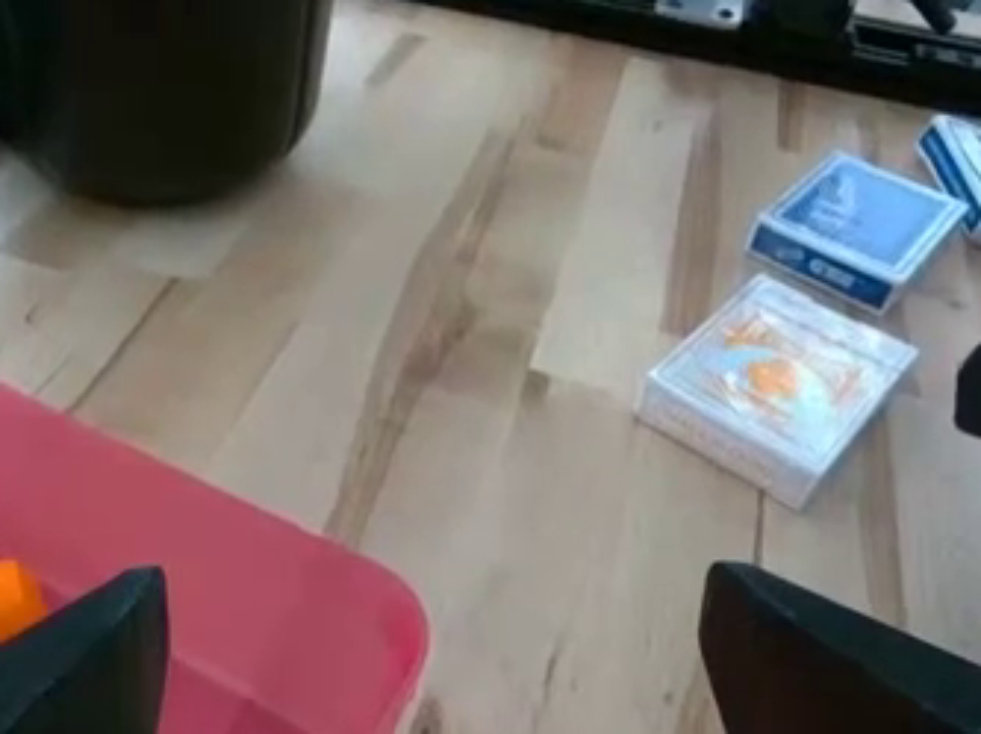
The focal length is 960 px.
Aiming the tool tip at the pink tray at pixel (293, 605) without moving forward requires 2.5 cm to the left and 5.8 cm down.
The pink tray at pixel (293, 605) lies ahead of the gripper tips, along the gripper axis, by 10.0 cm.
